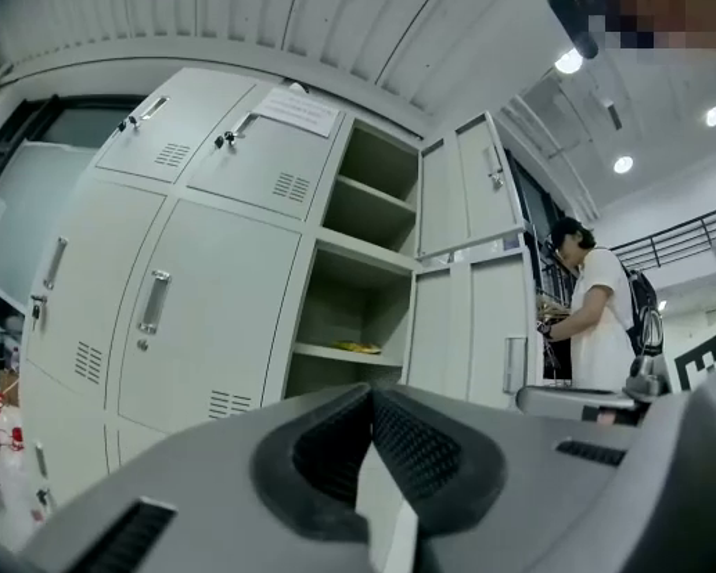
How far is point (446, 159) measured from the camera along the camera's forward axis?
51.8 cm

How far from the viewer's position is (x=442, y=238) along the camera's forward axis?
46.0cm

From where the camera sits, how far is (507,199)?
34.7cm

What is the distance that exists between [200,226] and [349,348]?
0.49 meters

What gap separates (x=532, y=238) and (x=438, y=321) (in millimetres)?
3081

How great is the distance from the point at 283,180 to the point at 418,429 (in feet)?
1.60

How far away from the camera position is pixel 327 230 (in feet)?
1.41

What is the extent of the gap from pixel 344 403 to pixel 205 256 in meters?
0.38

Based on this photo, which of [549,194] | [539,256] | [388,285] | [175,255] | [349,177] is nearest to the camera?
[175,255]

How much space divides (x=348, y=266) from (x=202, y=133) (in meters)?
0.50

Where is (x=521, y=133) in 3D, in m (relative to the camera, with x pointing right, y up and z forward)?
(3.044, 2.910, 2.745)

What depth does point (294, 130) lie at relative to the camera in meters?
0.46

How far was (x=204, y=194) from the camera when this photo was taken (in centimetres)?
34.7

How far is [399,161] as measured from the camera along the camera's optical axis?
0.67 metres

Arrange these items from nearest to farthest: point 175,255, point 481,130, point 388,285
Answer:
point 175,255, point 481,130, point 388,285

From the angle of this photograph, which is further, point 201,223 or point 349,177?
point 349,177

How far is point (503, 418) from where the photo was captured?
0.196 feet

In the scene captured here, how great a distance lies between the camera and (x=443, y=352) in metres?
0.38

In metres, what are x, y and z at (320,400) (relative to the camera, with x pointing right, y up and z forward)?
(-0.017, -0.052, 0.088)

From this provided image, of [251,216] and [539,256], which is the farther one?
[539,256]

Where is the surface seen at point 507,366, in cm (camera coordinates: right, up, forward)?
(23.8, -12.9, 27.8)

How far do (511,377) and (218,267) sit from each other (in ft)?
1.72
